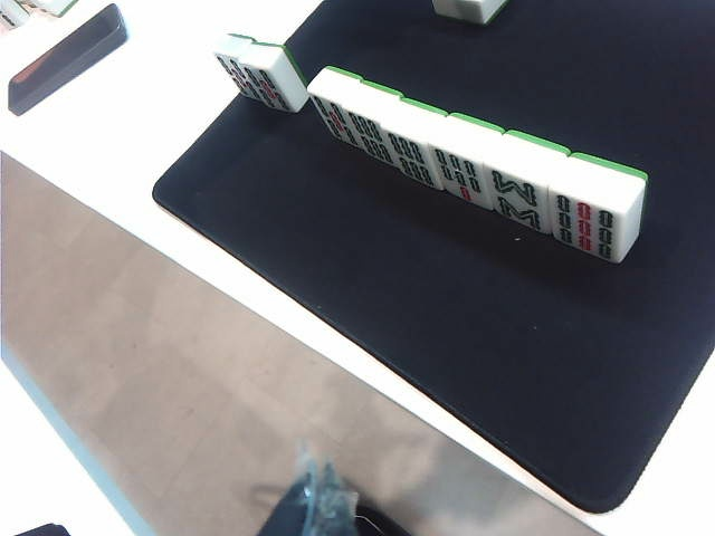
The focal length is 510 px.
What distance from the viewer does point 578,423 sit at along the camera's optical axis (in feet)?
0.686

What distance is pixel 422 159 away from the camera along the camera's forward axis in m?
0.273

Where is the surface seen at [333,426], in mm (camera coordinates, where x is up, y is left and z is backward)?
(-302, 58, -961)

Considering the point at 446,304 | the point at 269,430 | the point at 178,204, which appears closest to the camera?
the point at 446,304

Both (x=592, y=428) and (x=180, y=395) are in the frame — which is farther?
(x=180, y=395)

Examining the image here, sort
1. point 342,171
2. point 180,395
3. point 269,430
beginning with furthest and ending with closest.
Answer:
1. point 180,395
2. point 269,430
3. point 342,171

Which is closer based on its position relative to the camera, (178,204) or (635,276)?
(635,276)

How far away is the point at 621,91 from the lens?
0.911ft

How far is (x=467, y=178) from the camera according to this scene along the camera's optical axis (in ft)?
0.843

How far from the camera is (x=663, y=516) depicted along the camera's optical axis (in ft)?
0.612

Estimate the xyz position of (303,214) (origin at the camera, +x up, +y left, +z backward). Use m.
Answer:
(0.033, 0.038, -0.321)

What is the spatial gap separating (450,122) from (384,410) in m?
0.684

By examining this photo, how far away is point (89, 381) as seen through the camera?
127.6 cm

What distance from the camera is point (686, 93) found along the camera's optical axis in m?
0.263

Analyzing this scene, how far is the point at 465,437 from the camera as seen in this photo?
22.5 cm

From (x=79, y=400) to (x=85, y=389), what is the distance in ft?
0.093

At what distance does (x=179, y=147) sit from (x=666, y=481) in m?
0.385

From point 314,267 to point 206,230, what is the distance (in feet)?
0.316

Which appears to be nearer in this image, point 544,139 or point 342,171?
point 544,139

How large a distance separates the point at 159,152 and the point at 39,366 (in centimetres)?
123.7

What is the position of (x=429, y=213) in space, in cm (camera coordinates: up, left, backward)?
(3.0, -3.7, -28.6)

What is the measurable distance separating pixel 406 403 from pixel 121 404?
3.806 feet

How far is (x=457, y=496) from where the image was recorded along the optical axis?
802mm
